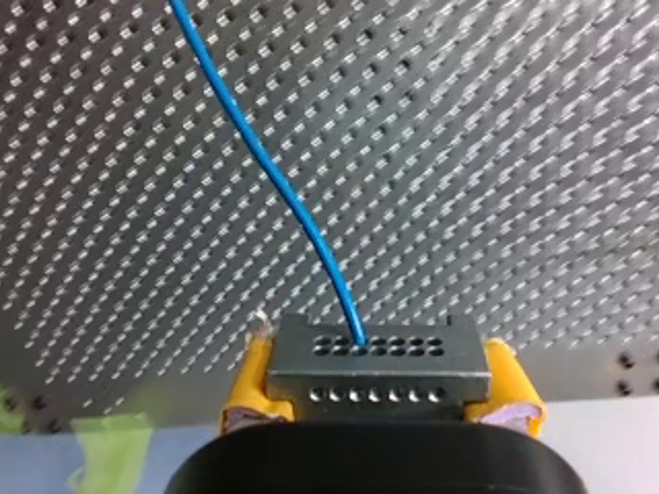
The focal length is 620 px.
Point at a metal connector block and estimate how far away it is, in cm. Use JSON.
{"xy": [414, 375], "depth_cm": 11.3}
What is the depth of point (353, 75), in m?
0.381
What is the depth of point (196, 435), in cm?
57.0
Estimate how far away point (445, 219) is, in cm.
43.4
